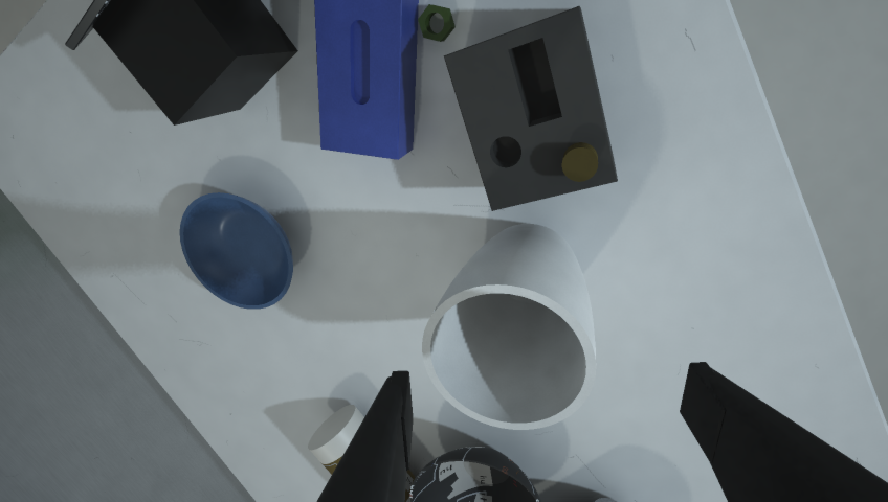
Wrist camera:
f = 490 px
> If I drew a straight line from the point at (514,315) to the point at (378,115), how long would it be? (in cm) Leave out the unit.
14
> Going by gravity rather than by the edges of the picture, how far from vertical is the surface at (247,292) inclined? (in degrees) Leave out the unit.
36
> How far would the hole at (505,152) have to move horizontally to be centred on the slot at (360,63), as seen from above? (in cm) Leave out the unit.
9
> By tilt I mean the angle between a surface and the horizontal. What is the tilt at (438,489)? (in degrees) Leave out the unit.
53
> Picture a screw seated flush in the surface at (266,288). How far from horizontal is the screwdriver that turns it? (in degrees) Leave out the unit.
40
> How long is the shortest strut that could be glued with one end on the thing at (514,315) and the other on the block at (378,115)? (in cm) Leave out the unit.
7
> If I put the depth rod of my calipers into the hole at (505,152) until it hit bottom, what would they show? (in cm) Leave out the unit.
1
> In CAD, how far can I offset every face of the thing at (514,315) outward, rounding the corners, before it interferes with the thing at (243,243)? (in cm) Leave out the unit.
12
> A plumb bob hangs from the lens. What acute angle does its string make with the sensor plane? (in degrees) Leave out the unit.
61
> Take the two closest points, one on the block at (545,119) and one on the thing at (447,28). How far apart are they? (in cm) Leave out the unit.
1
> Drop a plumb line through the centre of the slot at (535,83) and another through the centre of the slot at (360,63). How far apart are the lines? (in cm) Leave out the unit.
9
